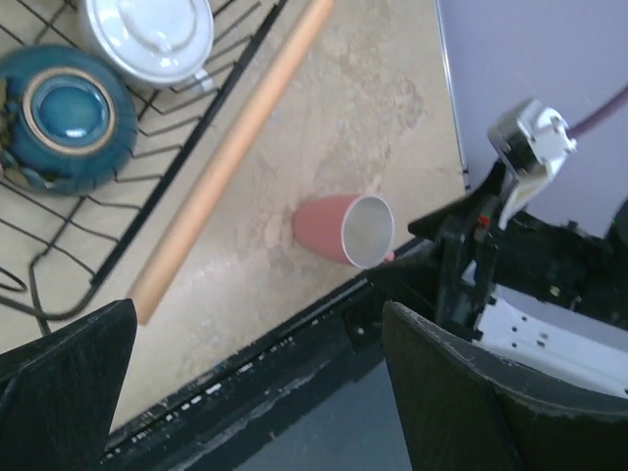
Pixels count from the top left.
Is the cup at (354, 235) too wide to fit in the gripper, which opens to 100 millimetres?
A. No
B. Yes
A
Tell me whether the cup at (354, 235) needs to go down or up in the image to reach the bowl at (54, 113).
A. up
B. down
A
Which way, closer to the camera or farther from it, must the cup at (354, 235) be carried to arrive at the bowl at (54, 113)?
A. farther
B. closer
B
Consider the bowl at (54, 113). Is the cup at (354, 235) to its right or its left in the image?
A. right
B. left
A
